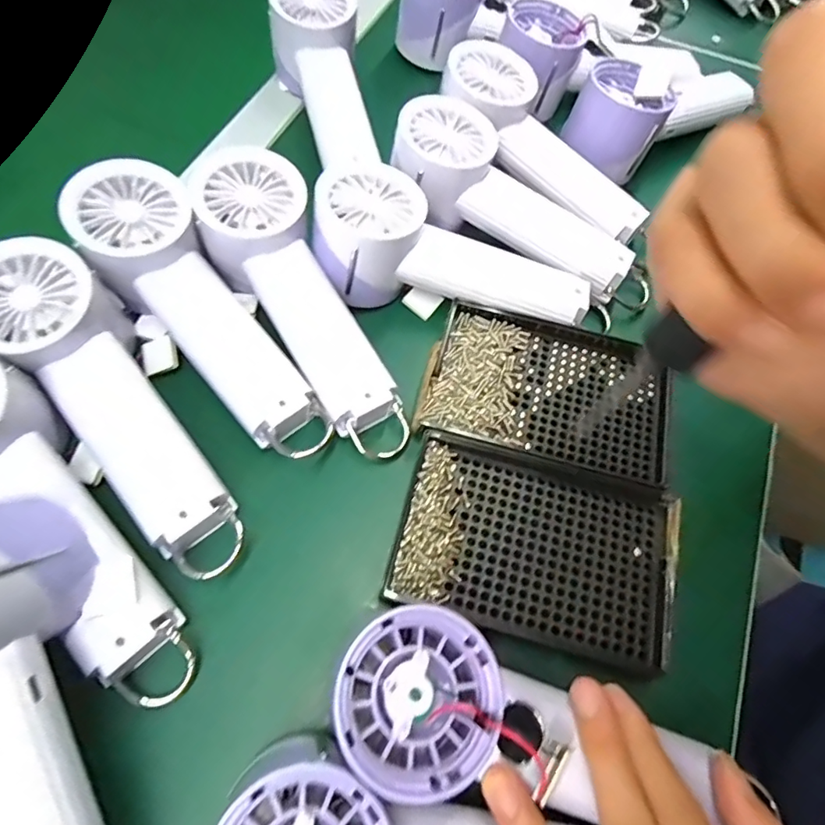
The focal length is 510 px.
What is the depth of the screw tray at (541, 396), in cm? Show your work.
Edges: (426, 368), (668, 426)
Actual size ≈ 14.5 cm
Size in the image = √((668 − 426)² + (426 − 368)²) = 249 px
Depth = focal length × actual size ÷ size in the image = 510 × 14.5 ÷ 249 = 29.7 cm
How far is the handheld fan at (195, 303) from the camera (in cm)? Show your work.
Edges: (86, 166), (316, 452)
Actual size ≈ 21.1 cm
Size in the image = √((316 − 86)² + (452 − 166)²) = 367 px
Depth = focal length × actual size ÷ size in the image = 510 × 21.1 ÷ 367 = 29.3 cm
